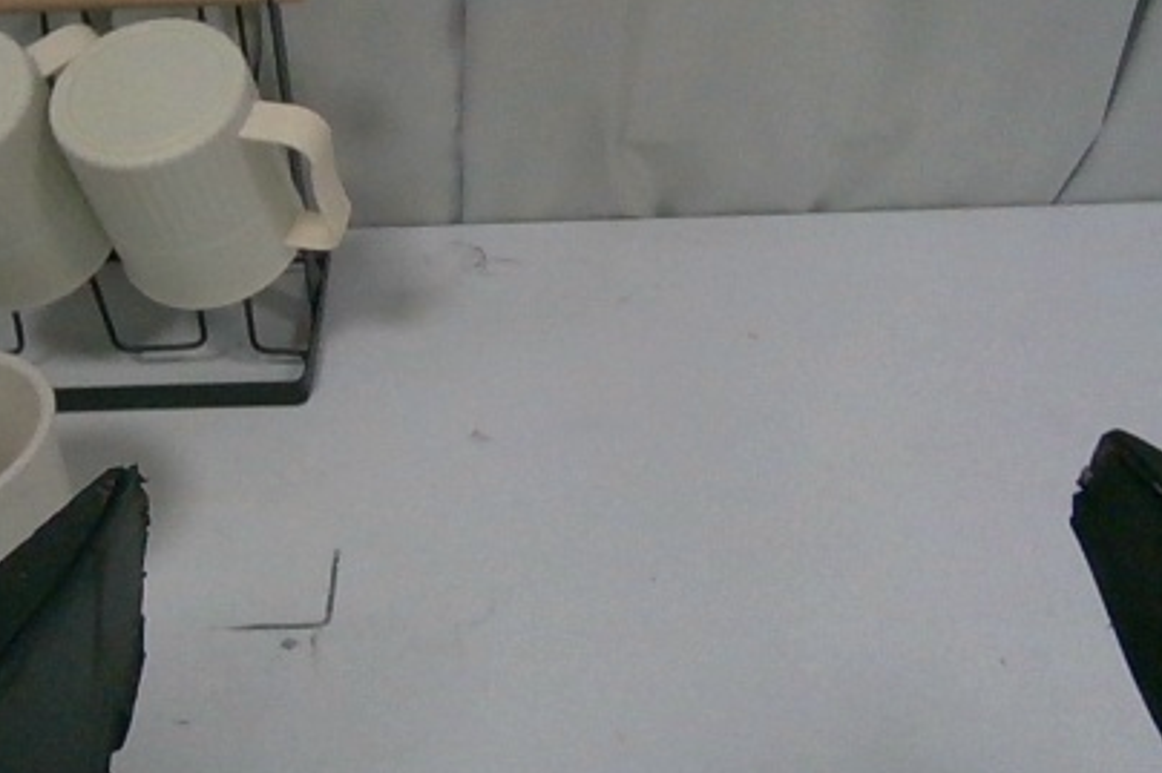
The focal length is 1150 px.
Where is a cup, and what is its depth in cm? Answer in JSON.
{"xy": [168, 133], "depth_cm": 40.9}
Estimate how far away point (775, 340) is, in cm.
54.0
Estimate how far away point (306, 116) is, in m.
0.422
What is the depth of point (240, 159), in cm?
42.5
